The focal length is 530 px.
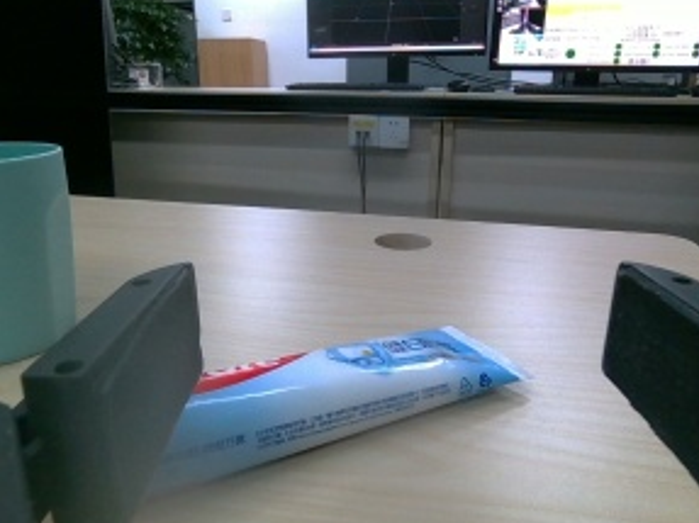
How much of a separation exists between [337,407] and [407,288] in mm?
170

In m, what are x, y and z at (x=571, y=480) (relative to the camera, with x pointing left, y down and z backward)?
(-0.079, 0.078, -0.187)

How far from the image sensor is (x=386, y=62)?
202.6 cm

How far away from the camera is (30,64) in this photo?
1269 mm

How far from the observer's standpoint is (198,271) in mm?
390

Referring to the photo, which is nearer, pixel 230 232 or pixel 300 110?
pixel 230 232

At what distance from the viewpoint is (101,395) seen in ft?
0.213

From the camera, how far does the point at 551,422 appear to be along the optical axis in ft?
0.722

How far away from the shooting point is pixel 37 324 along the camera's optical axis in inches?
10.53

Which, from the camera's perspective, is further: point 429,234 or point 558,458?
point 429,234

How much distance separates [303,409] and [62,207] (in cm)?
17.1

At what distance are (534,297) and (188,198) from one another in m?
1.477

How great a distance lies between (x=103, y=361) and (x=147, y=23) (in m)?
2.446

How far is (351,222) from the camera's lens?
1.698ft

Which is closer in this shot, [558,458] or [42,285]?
[558,458]

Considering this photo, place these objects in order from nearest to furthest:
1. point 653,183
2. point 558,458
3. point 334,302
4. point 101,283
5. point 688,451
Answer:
point 688,451
point 558,458
point 334,302
point 101,283
point 653,183

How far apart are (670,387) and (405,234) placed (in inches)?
16.31

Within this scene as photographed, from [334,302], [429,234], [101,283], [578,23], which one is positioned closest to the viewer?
[334,302]

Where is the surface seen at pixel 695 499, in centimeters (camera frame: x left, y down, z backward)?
(-11.7, 8.1, -17.6)

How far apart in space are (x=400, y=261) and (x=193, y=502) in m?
0.261

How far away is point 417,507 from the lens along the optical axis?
0.581 ft

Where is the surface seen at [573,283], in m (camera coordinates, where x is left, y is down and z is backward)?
(-0.155, 0.015, -0.364)

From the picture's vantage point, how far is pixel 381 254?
1.400ft
